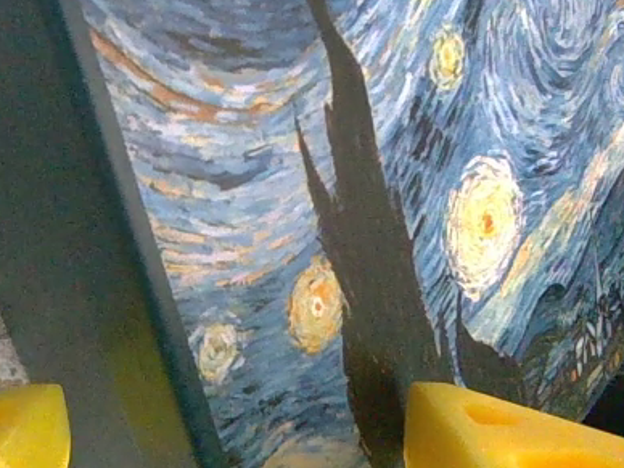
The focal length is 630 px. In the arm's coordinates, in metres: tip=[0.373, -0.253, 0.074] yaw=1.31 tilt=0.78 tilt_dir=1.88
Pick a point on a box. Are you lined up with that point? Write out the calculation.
Box: pixel (378, 118)
Going straight down, the gripper lands at: (233, 420)
Gap right in the image ≈ 0.008 m
Gap up in the image ≈ 0.044 m
Image right, in the arm's axes = (cos(yaw), sin(yaw)) = (cos(1.31), sin(1.31)) = (0.258, 0.966)
Image up, in the arm's axes = (-sin(yaw), cos(yaw)) = (-0.966, 0.258)
Move = gap right · image right + gap up · image up = 0.008 · (0.258, 0.966) + 0.044 · (-0.966, 0.258) = (-0.040, 0.019) m
Target = tip + move = (0.373, -0.253) + (-0.040, 0.019) = (0.333, -0.234) m
Distance to move = √((-0.040)² + 0.019²) = 0.044 m
Lined up (within 0.02 m)? 0.044 ≥ 0.02, so no
